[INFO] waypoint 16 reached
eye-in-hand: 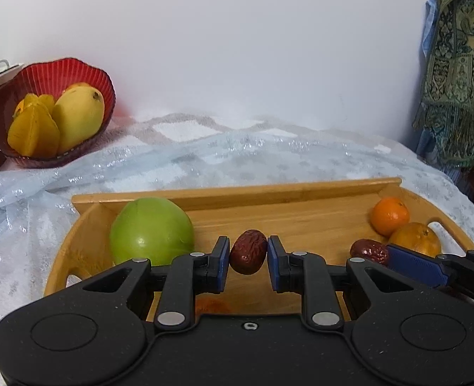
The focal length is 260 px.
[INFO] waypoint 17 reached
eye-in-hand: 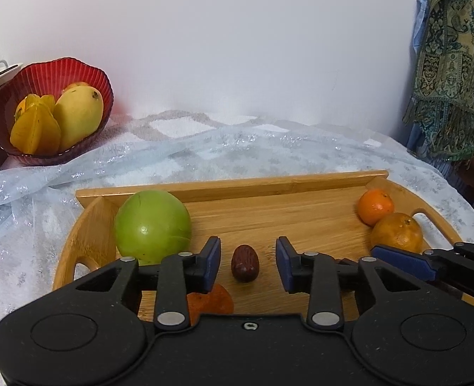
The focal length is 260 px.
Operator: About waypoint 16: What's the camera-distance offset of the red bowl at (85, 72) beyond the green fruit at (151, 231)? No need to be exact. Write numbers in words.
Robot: Twenty-one centimetres.
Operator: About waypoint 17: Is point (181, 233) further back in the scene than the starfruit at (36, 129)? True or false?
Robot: False.
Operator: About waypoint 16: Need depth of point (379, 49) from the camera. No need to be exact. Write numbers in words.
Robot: Forty-eight centimetres.
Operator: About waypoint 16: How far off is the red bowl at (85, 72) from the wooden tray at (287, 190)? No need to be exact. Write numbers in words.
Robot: Thirty-nine centimetres.
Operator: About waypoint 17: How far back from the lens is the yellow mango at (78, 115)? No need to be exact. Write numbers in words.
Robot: Thirty centimetres.
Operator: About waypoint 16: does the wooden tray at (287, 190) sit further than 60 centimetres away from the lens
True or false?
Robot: False.
